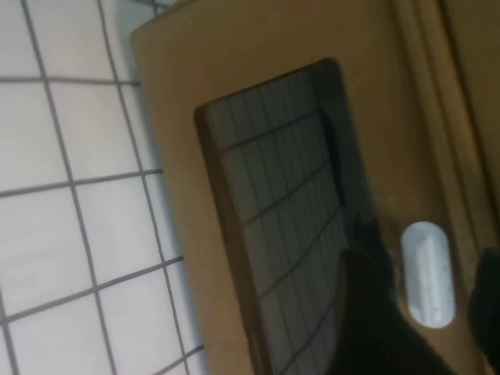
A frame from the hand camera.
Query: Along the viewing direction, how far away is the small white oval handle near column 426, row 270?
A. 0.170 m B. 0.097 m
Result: A
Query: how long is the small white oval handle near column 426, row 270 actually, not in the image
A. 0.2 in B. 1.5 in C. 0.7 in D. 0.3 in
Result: B
